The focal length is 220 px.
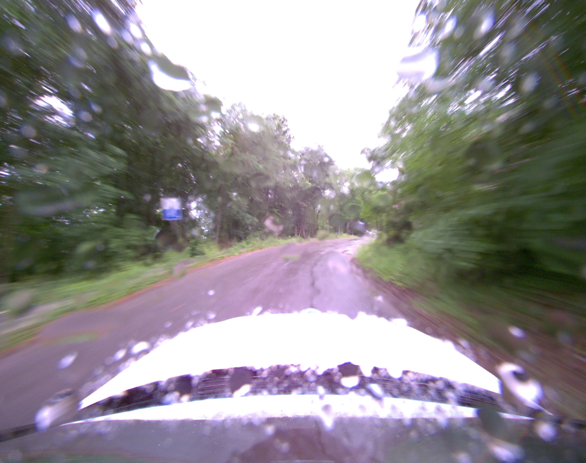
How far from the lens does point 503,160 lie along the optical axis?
3613mm

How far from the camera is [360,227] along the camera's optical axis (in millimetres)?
75130

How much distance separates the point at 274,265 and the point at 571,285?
8.30 meters

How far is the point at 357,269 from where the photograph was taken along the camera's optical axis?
8741 millimetres

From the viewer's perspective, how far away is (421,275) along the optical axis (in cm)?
570

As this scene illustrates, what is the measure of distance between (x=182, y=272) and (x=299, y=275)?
14.0 feet

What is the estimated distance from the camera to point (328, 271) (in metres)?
8.34

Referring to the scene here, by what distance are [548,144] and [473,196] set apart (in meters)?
2.17

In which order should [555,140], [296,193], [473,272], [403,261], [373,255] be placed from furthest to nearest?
1. [296,193]
2. [373,255]
3. [403,261]
4. [473,272]
5. [555,140]

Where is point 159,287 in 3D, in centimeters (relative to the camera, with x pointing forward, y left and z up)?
(621, 391, -159)

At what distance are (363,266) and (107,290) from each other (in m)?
8.17

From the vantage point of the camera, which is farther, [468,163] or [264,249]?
[264,249]

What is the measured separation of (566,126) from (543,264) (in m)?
1.91

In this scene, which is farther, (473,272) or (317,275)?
(317,275)

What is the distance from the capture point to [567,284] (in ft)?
10.3

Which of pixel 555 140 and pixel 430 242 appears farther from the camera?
pixel 430 242

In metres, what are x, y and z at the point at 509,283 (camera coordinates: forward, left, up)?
(3.67, -3.56, -0.88)

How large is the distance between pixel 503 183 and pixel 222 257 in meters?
11.1

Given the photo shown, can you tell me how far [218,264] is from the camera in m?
9.66

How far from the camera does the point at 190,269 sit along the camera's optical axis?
8539 millimetres

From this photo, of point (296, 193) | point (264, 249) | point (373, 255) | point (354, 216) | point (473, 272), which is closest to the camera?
point (473, 272)

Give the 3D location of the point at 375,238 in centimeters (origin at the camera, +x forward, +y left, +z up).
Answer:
(1282, -460, -45)

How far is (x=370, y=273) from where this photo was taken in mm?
7428
